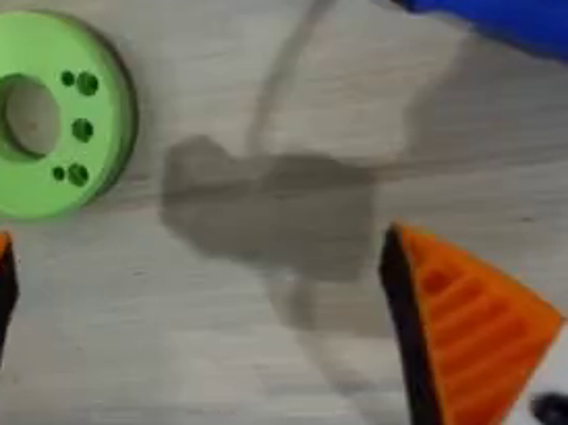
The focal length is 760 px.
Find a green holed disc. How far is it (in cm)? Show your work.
Position in the image: (34, 46)
Edges: (34, 13), (34, 216)
Apparent size = 216 - 13 = 203 px
Real size: about 8.6 cm
Distance from the camera = focal length * real size / apparent size = 760 * 8.6 / 203 = 32.2 cm
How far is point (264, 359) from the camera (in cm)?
33.4
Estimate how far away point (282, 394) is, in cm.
33.5
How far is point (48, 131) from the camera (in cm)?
34.1
